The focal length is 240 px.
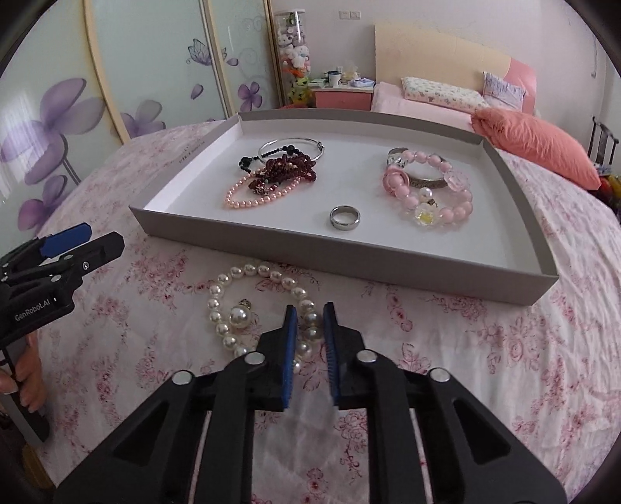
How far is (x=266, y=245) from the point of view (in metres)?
0.138

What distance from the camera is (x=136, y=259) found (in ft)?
0.555

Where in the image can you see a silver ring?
(344, 217)

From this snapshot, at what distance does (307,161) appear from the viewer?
0.208m

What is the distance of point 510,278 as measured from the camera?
9.7 cm

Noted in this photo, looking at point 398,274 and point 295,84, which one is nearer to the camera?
point 398,274

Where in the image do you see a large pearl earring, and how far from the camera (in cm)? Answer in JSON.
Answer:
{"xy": [239, 316], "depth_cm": 13.0}

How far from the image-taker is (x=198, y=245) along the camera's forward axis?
168 mm

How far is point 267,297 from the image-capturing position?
13.9cm

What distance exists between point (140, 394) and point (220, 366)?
0.205ft

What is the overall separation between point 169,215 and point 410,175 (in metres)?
0.195

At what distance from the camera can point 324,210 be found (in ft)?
0.595

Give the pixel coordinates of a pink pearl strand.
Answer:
(248,198)

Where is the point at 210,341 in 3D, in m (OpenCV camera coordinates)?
(-0.058, 0.052, 0.123)

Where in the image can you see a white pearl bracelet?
(221, 329)

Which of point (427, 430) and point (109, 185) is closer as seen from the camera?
point (427, 430)

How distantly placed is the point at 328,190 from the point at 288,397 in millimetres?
163

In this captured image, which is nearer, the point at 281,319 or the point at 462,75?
the point at 281,319

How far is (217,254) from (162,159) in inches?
10.05

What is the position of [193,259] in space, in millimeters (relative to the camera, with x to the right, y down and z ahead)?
(-87, 6, 163)

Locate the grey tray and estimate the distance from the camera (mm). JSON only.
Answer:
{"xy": [311, 254], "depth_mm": 133}

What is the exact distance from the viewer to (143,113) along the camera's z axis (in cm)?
76.0
